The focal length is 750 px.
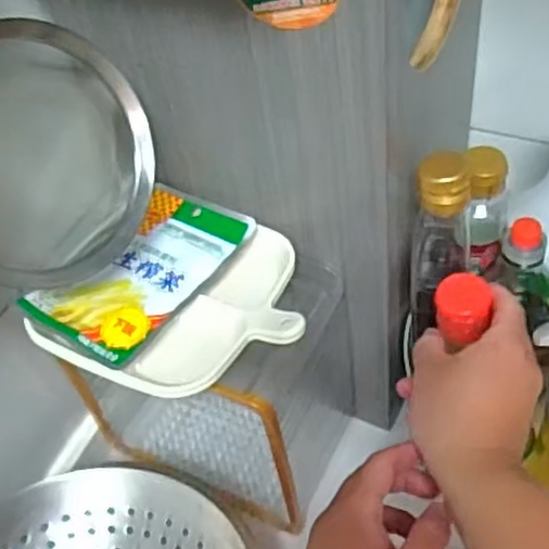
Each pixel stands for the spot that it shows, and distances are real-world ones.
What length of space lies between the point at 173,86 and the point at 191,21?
0.067 m

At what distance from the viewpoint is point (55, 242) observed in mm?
498

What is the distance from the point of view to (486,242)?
0.586m

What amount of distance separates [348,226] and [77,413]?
33.4 centimetres

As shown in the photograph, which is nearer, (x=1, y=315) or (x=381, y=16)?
(x=381, y=16)

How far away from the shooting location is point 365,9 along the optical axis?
0.398 m

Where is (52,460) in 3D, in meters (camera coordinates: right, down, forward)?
(-0.201, 0.169, 0.700)

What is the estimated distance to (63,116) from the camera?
1.621 ft

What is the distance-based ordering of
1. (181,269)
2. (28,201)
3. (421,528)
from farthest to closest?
1. (181,269)
2. (28,201)
3. (421,528)

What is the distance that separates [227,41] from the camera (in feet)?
1.535

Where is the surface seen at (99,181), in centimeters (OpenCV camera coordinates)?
(-11.7, -6.2, 51.2)

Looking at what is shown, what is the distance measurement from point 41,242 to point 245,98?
16.1 centimetres

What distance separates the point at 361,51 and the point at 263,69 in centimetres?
7.5

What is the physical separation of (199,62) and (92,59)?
0.067m

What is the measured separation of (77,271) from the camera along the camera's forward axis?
0.504 meters

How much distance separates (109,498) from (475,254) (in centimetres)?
36.0

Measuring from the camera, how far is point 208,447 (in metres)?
0.734

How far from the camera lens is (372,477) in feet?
1.349

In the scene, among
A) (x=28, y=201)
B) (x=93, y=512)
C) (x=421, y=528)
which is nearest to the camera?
(x=421, y=528)

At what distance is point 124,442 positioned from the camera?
28.96 inches

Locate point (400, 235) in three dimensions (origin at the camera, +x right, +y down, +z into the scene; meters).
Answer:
(0.091, -0.028, 0.538)

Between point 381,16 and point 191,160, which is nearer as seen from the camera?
point 381,16

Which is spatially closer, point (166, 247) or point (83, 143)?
point (83, 143)
